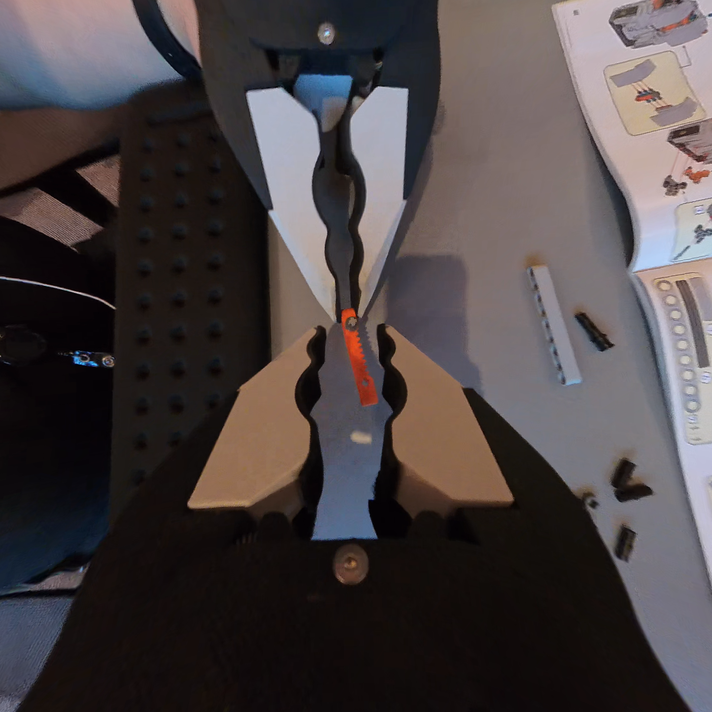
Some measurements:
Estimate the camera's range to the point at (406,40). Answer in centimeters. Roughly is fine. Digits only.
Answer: 11
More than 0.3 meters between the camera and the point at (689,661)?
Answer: No.
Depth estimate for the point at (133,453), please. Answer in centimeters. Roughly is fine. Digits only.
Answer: 18
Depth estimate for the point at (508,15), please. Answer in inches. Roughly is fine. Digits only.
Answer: 8
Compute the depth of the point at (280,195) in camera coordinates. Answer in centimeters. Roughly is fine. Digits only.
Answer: 13
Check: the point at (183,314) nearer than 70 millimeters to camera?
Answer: No.
